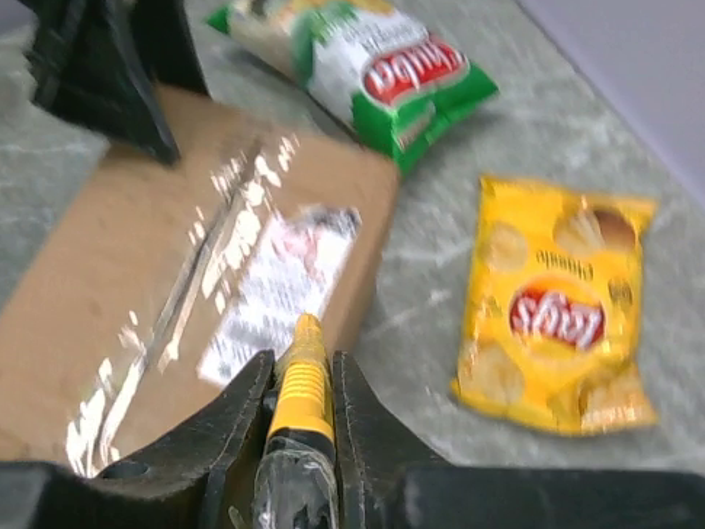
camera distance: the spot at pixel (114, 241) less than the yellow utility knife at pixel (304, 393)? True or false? False.
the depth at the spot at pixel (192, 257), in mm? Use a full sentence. From where the picture was taken, the spot at pixel (192, 257) is about 336 millimeters away.
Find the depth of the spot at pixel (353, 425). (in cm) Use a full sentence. In camera coordinates, the spot at pixel (353, 425) has a depth of 9.4 centimeters.
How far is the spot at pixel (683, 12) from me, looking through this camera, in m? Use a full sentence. From the viewpoint of this photo, the spot at pixel (683, 12) is 0.538 meters away.
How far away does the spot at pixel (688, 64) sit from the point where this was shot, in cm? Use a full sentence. From the viewpoint of this photo, the spot at pixel (688, 64) is 55.7 centimeters away.
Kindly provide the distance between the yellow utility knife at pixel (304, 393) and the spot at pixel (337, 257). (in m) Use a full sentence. Measured in 3D, the distance from the yellow utility knife at pixel (304, 393) to the spot at pixel (337, 257) is 0.235 meters.
